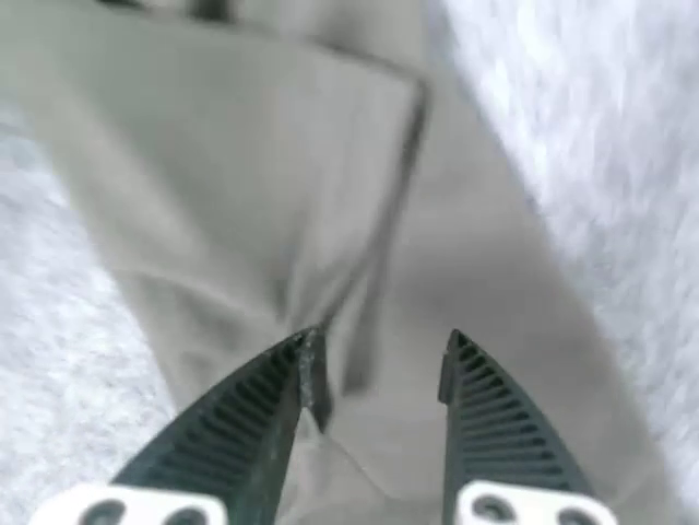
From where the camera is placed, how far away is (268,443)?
0.094m

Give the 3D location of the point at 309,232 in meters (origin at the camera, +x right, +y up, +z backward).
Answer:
(-0.011, 0.009, -0.158)

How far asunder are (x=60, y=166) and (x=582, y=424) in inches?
8.23

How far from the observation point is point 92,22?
141 mm

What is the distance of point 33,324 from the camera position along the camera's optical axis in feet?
0.580

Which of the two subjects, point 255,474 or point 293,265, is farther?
point 293,265

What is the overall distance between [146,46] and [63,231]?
2.61 inches

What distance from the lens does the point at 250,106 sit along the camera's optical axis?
15.1 centimetres

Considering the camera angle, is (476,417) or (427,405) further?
(427,405)

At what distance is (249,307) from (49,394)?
90 mm

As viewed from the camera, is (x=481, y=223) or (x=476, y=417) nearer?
(x=476, y=417)

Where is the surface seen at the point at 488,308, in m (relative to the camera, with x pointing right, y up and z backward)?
(0.051, -0.018, -0.177)

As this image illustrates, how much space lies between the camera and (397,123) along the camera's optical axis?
0.494 feet

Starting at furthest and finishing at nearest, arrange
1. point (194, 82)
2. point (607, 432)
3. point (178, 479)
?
point (607, 432), point (194, 82), point (178, 479)

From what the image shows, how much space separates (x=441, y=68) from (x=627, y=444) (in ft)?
0.542

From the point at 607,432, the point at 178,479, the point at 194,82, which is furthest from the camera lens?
the point at 607,432

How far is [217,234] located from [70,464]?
12.0cm

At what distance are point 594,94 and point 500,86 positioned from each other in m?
0.029

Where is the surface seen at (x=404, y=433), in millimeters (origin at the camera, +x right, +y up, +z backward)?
(22, -65, -185)

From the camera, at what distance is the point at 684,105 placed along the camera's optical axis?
0.154 metres

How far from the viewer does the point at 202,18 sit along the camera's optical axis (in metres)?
0.143

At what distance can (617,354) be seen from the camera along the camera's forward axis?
0.188 metres

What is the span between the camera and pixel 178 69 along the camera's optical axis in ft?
0.484
